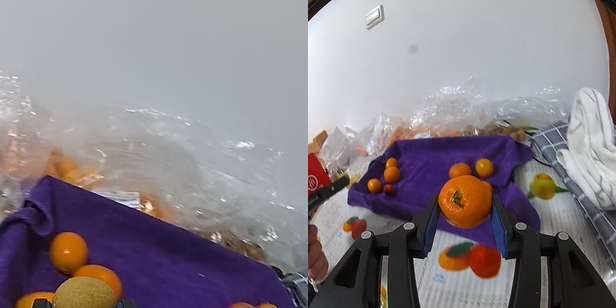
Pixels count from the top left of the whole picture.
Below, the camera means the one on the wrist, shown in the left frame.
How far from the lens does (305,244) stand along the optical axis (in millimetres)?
411

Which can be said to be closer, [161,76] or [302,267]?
[161,76]

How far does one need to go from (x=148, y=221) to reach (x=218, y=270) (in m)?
0.111

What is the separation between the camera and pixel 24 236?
212mm

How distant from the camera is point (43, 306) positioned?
0.314 feet

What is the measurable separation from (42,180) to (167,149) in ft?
0.593

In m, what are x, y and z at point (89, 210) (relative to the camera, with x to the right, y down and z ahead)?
(-0.067, 0.058, 0.316)

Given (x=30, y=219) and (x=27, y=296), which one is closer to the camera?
(x=27, y=296)

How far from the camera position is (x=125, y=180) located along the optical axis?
0.369m

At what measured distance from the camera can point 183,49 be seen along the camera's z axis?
16.65 inches

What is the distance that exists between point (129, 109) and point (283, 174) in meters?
0.287

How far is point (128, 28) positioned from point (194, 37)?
0.091 meters

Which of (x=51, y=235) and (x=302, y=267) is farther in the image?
(x=302, y=267)

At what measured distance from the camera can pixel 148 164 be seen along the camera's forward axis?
1.294 ft

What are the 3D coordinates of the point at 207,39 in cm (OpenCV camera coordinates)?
(8.1, -16.5, 42.5)

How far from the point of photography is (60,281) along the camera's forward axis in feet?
0.732

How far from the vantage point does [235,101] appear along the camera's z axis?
46.0 cm
